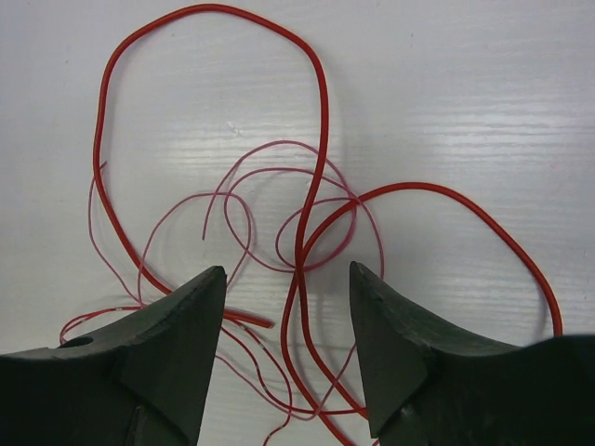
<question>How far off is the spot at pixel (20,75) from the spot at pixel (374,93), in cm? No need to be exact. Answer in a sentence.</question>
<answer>Measured in 3D, the distance from the spot at pixel (374,93) to the spot at pixel (20,75) is 20 cm.</answer>
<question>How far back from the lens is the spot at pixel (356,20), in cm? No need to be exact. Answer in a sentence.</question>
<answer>The spot at pixel (356,20) lies at roughly 16 cm from the camera.</answer>
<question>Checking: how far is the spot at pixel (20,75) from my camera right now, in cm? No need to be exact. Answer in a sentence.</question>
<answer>The camera depth at the spot at pixel (20,75) is 20 cm.</answer>
